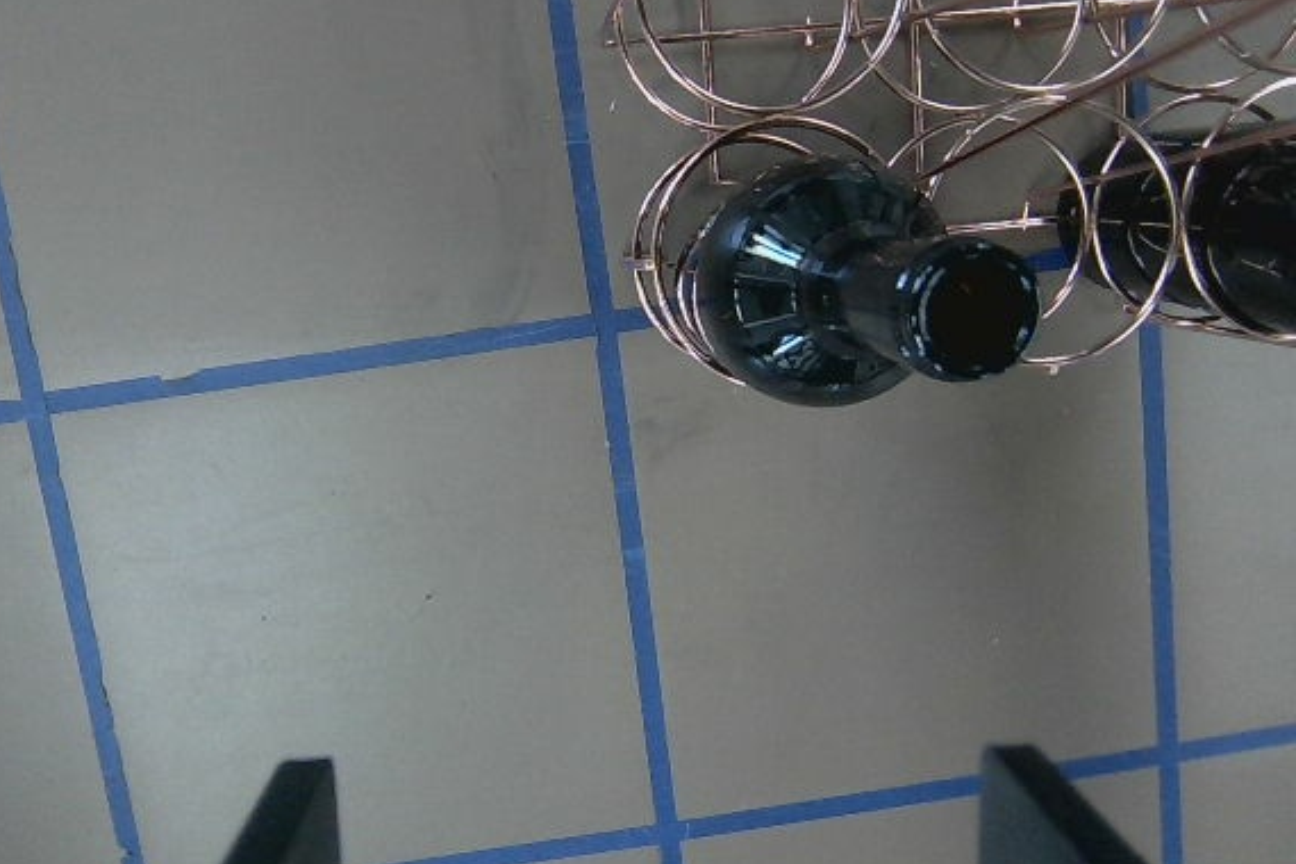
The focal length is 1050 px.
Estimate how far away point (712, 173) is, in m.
0.438
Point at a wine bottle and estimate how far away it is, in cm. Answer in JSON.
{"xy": [833, 285], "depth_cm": 25.3}
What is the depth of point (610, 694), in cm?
47.5
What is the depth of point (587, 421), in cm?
45.6
